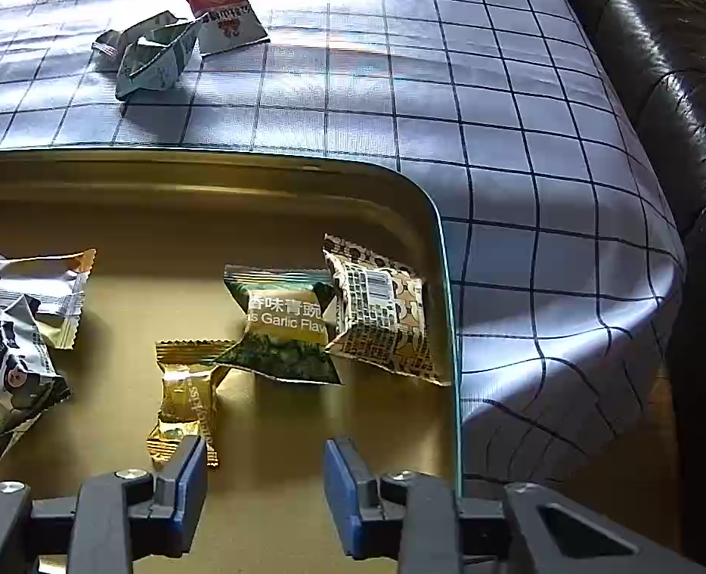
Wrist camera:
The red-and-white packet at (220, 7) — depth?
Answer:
About 13.7 inches.
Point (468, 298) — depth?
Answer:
About 11.8 inches.
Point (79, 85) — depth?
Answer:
About 12.7 inches.
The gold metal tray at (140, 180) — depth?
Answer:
About 11.0 inches.
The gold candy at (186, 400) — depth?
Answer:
About 8.1 inches.
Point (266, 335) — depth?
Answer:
About 8.6 inches.
